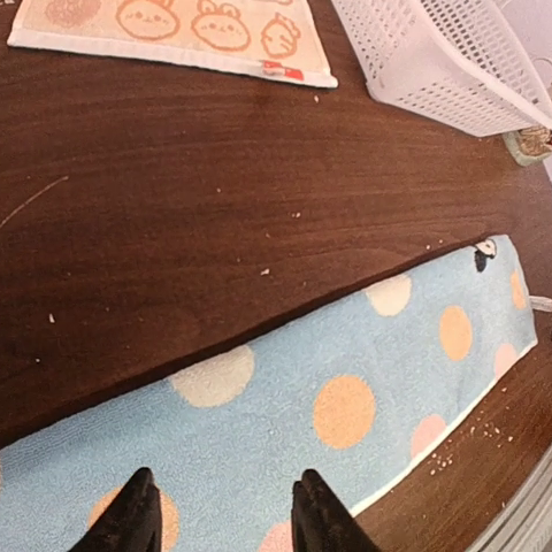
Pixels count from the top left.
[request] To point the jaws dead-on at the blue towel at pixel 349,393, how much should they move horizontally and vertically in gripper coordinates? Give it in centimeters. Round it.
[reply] Right: 7 cm; down: 6 cm
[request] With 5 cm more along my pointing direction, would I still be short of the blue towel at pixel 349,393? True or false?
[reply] True
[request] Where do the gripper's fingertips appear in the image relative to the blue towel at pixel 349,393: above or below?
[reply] Below
